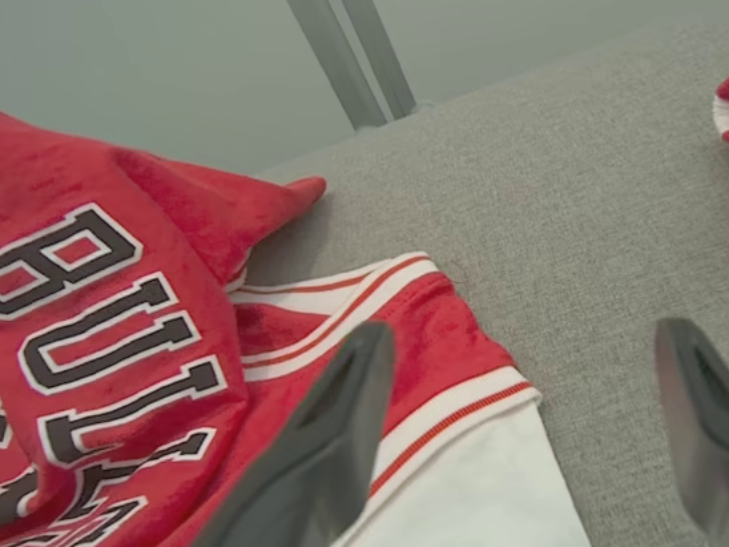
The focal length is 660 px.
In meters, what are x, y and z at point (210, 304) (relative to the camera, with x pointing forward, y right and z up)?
(0.251, -0.054, -0.011)

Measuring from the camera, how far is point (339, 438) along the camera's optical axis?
85 mm

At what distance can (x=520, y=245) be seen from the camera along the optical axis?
26.1cm

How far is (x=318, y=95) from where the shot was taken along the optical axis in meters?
0.738

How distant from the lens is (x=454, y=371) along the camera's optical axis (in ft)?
0.691

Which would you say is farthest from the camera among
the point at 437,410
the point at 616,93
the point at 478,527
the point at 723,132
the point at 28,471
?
the point at 616,93

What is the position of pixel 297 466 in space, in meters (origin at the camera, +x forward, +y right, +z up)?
(0.081, -0.008, -0.023)

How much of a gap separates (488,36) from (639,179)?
480 millimetres

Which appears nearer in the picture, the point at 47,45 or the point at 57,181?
the point at 57,181

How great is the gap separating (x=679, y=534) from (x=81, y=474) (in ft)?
0.640

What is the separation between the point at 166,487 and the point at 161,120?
607mm

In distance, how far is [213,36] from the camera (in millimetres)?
706

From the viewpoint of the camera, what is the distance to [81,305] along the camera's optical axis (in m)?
0.252

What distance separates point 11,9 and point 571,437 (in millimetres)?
713

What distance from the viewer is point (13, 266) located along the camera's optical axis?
25.7cm

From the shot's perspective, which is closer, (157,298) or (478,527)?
(478,527)

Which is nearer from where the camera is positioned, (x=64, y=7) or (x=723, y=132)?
(x=723, y=132)

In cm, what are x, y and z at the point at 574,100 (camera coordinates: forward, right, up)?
(34.3, 11.2, 9.4)

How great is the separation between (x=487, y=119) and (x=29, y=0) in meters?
0.532

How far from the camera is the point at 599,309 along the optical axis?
0.217 metres

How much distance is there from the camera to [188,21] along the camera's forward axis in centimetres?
69.8

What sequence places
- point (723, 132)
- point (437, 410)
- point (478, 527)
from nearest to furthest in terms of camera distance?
point (478, 527)
point (437, 410)
point (723, 132)

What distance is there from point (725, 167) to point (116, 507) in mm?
252
